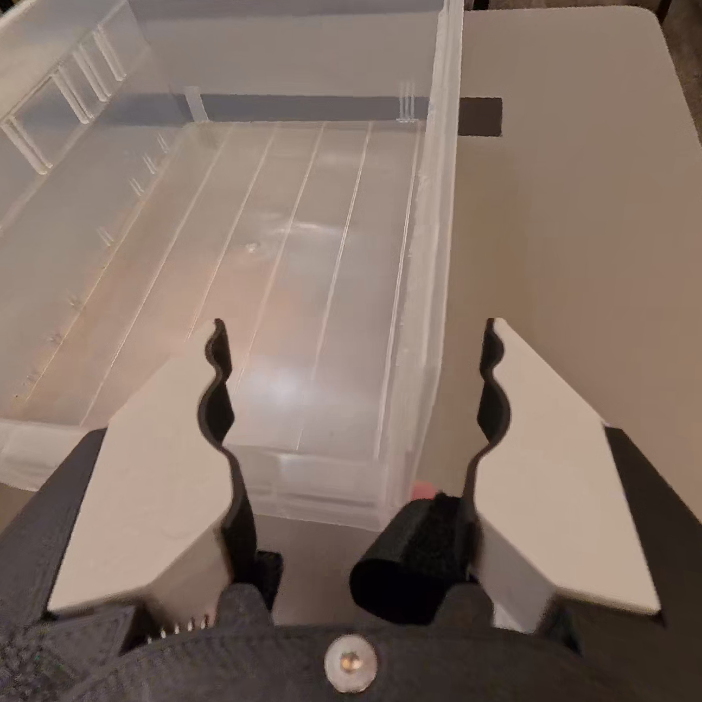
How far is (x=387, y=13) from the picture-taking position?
26.2 centimetres

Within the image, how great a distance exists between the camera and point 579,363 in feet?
0.64

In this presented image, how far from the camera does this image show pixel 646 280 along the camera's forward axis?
217 millimetres

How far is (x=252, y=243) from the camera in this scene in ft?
0.86

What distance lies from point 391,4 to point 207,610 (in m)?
0.31

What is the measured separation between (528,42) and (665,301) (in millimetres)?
270

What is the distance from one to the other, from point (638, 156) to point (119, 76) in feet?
1.05

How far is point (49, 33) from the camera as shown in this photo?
0.23 m

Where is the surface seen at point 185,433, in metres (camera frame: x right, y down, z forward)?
(-0.032, 0.017, 0.086)

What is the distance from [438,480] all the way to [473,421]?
1.21 inches

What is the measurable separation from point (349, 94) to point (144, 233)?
0.548ft

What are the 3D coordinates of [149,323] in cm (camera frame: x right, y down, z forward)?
(-10.8, -1.4, 23.6)

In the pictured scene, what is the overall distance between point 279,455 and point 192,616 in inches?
2.72

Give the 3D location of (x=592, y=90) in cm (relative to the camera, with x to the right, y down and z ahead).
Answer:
(17.1, -18.2, 31.1)

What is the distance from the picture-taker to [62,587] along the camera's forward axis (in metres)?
0.06

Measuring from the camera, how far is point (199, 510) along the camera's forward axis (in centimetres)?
7.1

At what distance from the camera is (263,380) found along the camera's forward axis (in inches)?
8.22

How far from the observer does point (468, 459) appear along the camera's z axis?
0.18 metres
